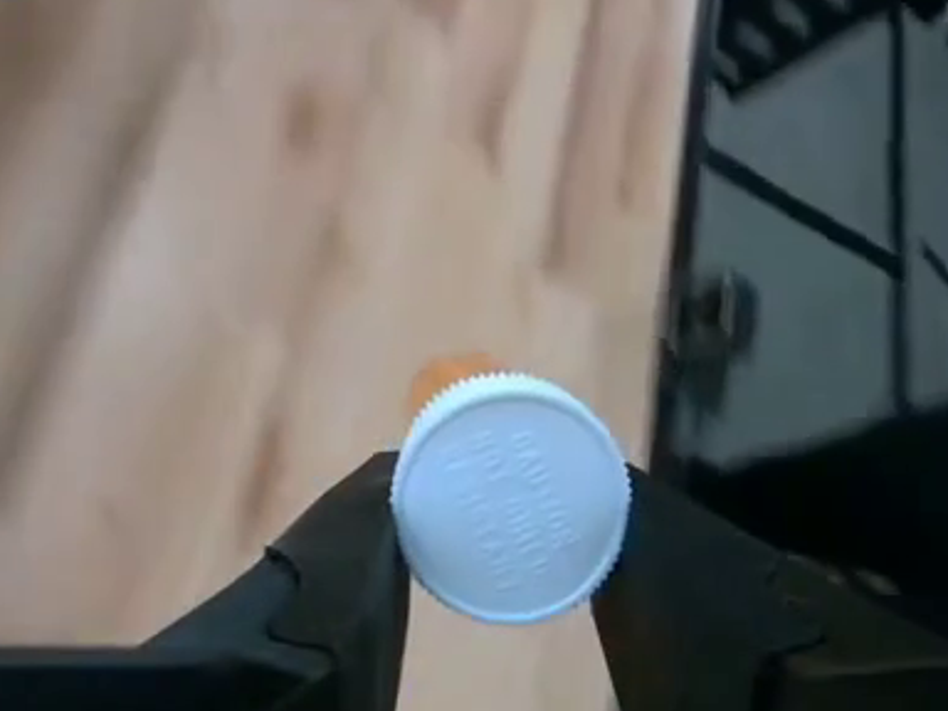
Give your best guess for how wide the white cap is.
0.025 m

